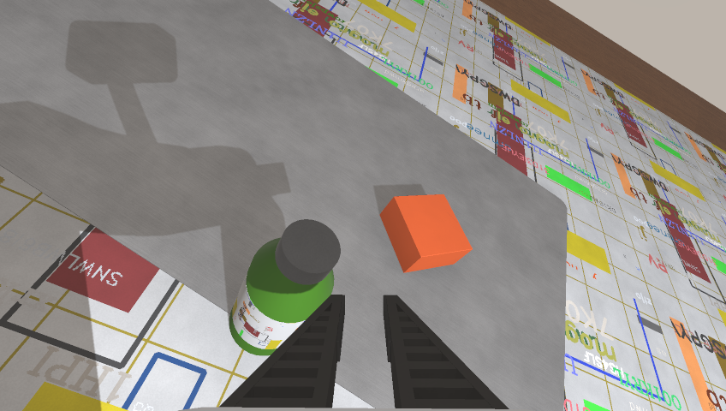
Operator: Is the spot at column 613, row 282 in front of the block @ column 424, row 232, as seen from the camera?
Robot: No.
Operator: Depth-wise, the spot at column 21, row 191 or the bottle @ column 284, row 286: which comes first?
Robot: The bottle @ column 284, row 286 sits closer.
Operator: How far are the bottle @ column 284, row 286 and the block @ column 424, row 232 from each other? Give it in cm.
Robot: The distance is about 17.1 centimetres.
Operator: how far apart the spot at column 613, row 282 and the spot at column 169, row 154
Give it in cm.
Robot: I get 50.2 centimetres.
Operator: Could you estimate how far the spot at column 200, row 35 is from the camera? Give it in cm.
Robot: Depth: 40.7 centimetres.
